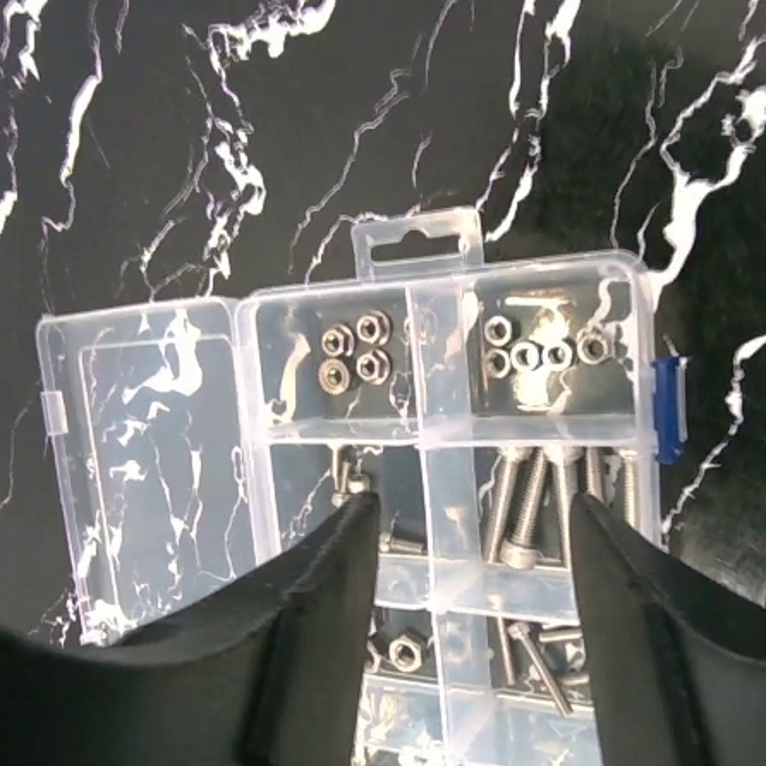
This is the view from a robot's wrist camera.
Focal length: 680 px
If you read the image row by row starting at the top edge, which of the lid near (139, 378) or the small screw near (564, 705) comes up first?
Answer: The lid
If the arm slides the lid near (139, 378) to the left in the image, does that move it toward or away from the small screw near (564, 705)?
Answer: Away from
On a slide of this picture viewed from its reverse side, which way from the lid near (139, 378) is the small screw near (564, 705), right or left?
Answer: Left
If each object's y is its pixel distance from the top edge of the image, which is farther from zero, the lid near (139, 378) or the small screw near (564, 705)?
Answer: The small screw
